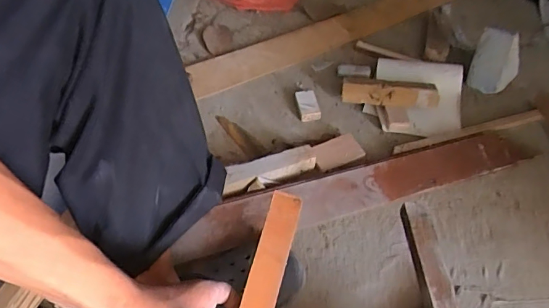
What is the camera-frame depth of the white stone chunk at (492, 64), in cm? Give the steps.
Opposite edges: (492, 27), (492, 94)
Real size parallel to the image plane: about 14.2 cm
Size in pixels = 94 - 27 = 67 px
Focal length: about 450 px
Depth = focal length * real size / size in pixels = 450 * 14.2 / 67 = 95.4 cm
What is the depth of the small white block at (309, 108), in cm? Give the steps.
Opposite edges: (304, 90), (312, 121)
Real size parallel to the image plane: about 6.5 cm
Size in pixels = sqrt((312 - 304)^2 + (121 - 90)^2) = 32 px
Depth = focal length * real size / size in pixels = 450 * 6.5 / 32 = 91.4 cm
